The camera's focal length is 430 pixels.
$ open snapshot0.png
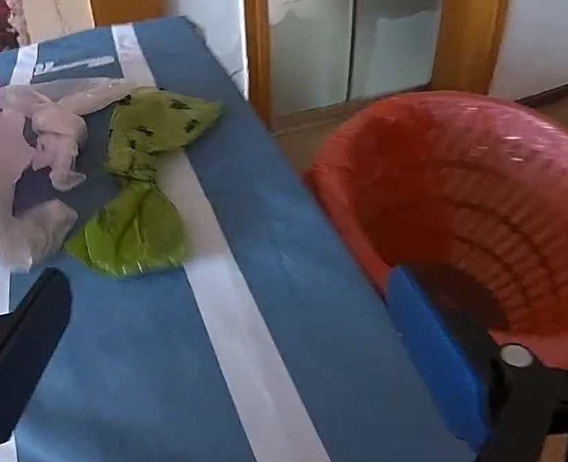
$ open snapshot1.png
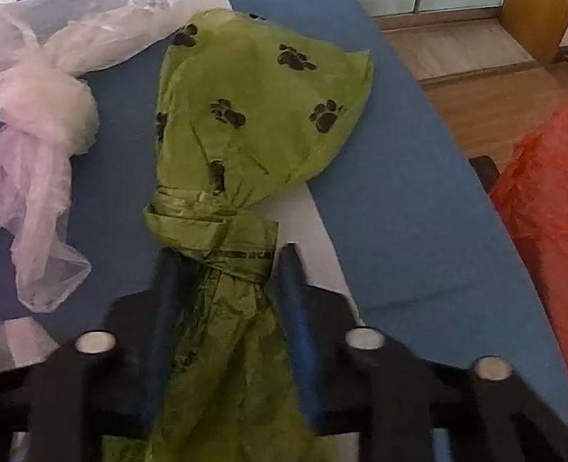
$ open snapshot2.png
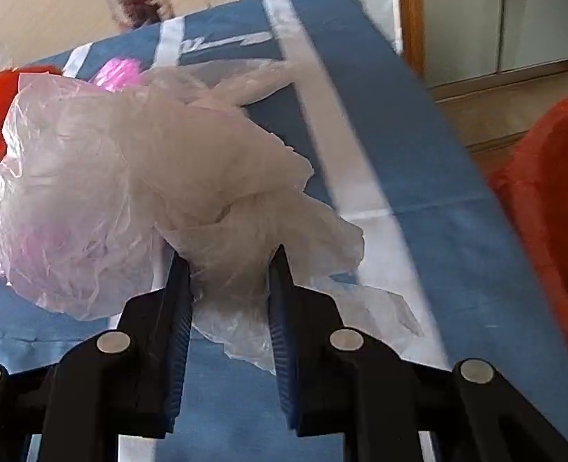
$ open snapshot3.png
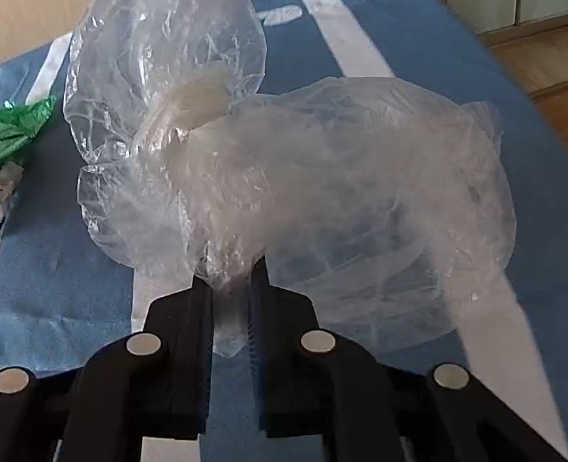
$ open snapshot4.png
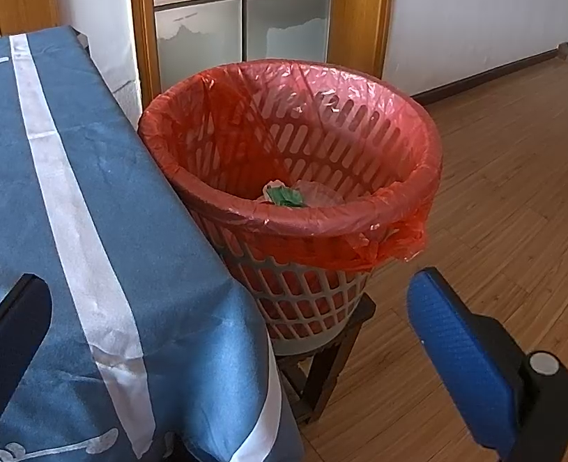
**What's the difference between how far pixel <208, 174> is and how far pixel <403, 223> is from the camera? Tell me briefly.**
Estimated 17.6 centimeters.

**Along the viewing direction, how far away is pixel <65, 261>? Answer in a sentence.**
Its depth is about 23.3 centimeters.

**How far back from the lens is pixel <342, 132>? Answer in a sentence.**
I'd estimate 51.5 centimeters.

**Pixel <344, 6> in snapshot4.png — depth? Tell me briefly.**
Around 161.1 centimeters.

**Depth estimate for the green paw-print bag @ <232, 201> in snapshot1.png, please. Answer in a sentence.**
The depth is 12.8 centimeters.

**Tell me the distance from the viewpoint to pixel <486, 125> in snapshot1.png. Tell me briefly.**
Roughly 117.2 centimeters from the viewpoint.

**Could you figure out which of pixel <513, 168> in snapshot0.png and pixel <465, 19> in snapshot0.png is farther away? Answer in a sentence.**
Pixel <465, 19> in snapshot0.png is more distant.

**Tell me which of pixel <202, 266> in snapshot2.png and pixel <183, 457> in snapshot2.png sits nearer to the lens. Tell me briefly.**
pixel <202, 266> in snapshot2.png

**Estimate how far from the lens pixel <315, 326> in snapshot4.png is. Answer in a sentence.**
It's 46.0 centimeters away.

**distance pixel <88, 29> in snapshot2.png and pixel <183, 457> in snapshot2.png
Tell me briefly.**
Straight line: 94.3 centimeters.

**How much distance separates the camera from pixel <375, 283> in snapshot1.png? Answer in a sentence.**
It's 13.3 centimeters away.

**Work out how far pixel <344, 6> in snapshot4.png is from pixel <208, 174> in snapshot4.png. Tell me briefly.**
About 144.8 centimeters.

